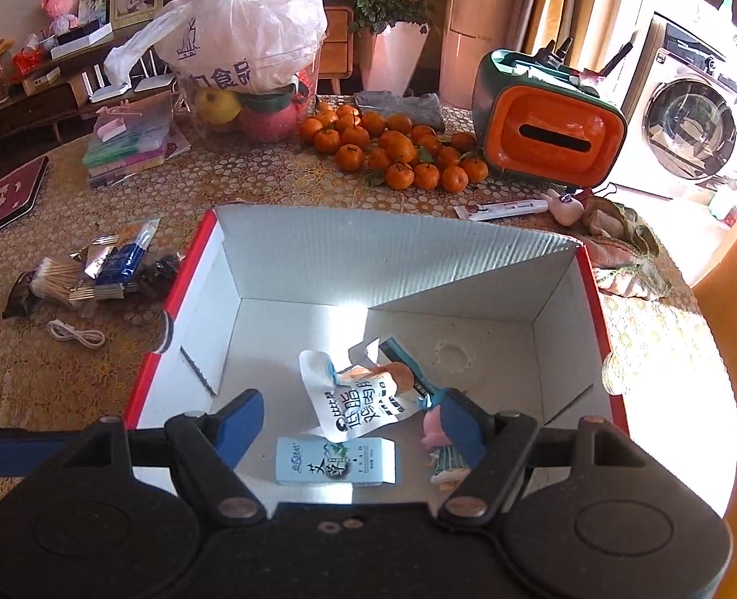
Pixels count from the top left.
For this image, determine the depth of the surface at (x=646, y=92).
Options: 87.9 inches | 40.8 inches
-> 40.8 inches
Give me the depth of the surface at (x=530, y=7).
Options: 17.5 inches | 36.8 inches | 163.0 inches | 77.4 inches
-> 36.8 inches
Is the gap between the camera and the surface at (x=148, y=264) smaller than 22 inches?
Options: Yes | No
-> Yes
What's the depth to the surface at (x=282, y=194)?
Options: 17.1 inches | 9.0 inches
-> 17.1 inches
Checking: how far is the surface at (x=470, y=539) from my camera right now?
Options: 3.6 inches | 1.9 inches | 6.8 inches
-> 1.9 inches
